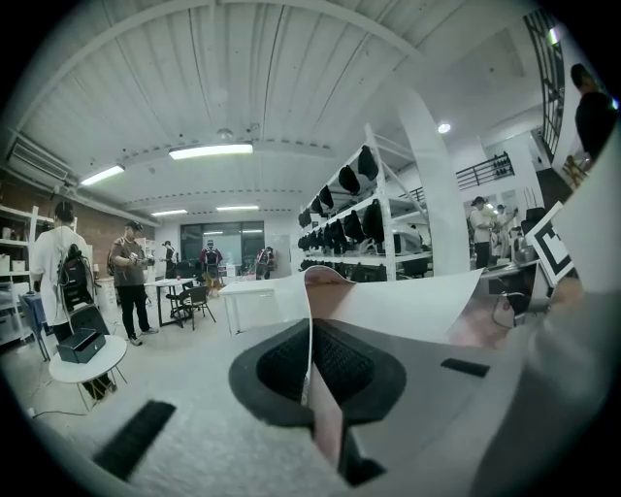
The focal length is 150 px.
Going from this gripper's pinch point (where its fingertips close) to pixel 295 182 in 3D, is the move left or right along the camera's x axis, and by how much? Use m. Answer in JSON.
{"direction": "left", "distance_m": 0.373}

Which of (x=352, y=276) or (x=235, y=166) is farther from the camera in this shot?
(x=235, y=166)

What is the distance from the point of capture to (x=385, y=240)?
823 mm

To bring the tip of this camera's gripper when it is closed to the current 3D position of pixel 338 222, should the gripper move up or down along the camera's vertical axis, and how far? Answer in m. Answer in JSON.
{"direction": "up", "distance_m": 0.268}

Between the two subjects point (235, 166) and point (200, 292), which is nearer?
point (200, 292)

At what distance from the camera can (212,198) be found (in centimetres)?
340.1

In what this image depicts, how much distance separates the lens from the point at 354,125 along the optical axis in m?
1.719

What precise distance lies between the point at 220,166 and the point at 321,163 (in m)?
2.037

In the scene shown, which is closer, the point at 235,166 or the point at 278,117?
the point at 278,117

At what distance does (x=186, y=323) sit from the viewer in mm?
1871

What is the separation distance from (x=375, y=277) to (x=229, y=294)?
4.386 ft

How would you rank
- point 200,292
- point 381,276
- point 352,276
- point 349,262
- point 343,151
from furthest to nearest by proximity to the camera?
point 343,151 → point 200,292 → point 349,262 → point 352,276 → point 381,276

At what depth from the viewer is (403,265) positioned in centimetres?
175.1

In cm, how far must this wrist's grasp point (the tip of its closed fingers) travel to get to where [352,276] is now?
98.4

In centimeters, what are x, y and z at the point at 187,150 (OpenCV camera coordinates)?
(-154.9, -120.8, 132.0)

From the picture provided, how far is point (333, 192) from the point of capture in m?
1.804

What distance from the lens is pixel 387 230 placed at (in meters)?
0.805

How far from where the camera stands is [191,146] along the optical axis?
51.54 inches

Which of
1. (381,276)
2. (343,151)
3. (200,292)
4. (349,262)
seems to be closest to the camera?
(381,276)

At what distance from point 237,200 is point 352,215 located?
12.469 ft

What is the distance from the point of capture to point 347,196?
6.349 ft

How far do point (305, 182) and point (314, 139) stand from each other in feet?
5.125

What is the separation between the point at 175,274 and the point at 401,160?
13.667 feet

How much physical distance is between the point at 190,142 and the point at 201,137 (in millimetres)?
212

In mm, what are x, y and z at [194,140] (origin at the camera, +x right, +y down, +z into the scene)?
(-1711, -1572, 1528)

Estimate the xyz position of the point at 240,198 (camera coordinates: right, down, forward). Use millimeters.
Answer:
(-1943, -1325, 3726)

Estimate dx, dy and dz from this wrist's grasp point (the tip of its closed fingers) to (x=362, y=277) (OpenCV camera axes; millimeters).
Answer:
(373, 174, 898)
